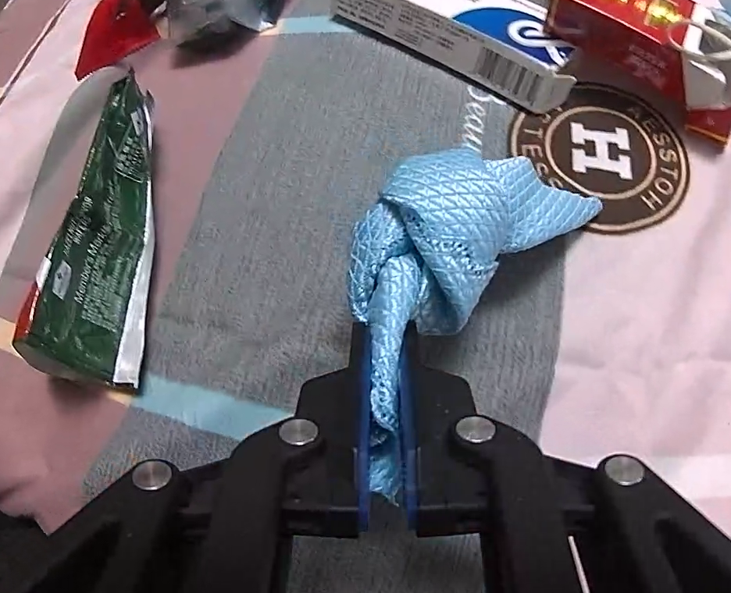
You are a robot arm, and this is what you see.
ok so the point at [471, 268] and the point at [23, 335], which one is further away from the camera in this shot
Answer:
The point at [23, 335] sits farther back.
ok so the point at [486, 61] and the point at [381, 500], which one is further away from the camera in this shot
Answer:
The point at [486, 61] sits farther back.
distance from camera to the point at [654, 449] (centimetres)?
Answer:
Somewhere near 13.4 cm.
How far is the point at [716, 492] from me, looking through this camera (centimetres)?
Answer:
12.2 cm, roughly.
What's the range from the camera to the point at [429, 590] (centimetres)?
Answer:
About 13.2 cm.
How far does the point at [429, 590] sit from the point at [381, 500] (centimetres)?
Answer:
Best guess: 3.5 cm.
how far the point at [471, 268] from the point at [486, 61]
(in centimetres)
Answer:
Straight line: 12.3 cm.
What is the distance between the point at [716, 492] and the point at [654, 449], measured point to point (centimetres)?
Answer:
About 3.2 cm apart.
